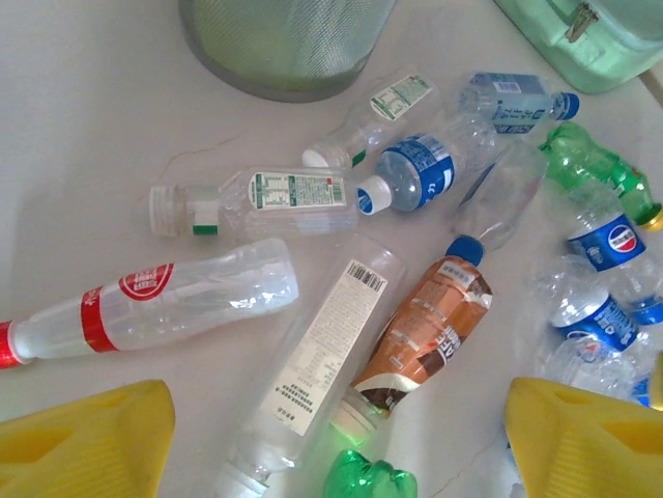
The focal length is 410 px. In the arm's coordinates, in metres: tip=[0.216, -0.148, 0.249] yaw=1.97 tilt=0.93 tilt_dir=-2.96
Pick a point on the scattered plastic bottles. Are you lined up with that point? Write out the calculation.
Scattered plastic bottles: at (207, 301)
Going straight down, the gripper lands at: (259, 429)
Gap right in the picture ≈ -0.040 m
Gap up in the picture ≈ 0.080 m
Picture right, in the arm's axes = (cos(yaw), sin(yaw)) = (cos(1.97), sin(1.97)) = (-0.389, 0.921)
Picture up, in the arm's axes = (-sin(yaw), cos(yaw)) = (-0.921, -0.389)
Move = gap right * picture right + gap up * picture up = -0.040 * (-0.389, 0.921) + 0.080 * (-0.921, -0.389) = (-0.058, -0.068) m
Goal = tip + move = (0.216, -0.148) + (-0.058, -0.068) = (0.158, -0.216) m
Length of the move = sqrt((-0.058)^2 + (-0.068)^2) = 0.089 m
Lined up (within 0.02 m)? 0.089 >= 0.02, so no
